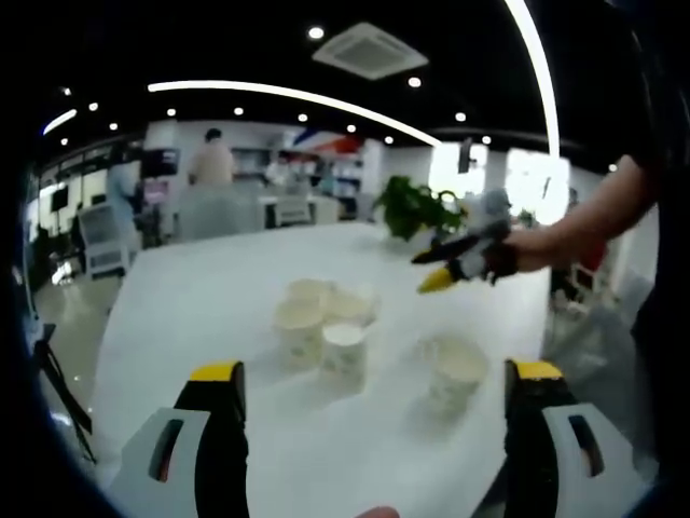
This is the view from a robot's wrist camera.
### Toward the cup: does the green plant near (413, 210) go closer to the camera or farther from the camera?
Closer

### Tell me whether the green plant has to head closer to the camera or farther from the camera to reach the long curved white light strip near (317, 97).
Farther

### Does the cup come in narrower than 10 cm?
Yes

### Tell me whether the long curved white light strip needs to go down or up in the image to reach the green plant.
Down

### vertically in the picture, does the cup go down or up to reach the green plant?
Up

